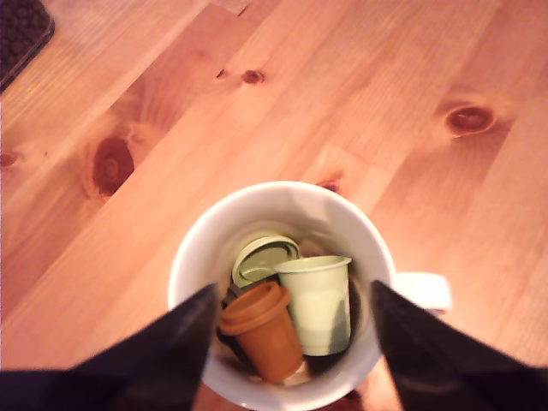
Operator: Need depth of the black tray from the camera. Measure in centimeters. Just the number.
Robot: 26.8
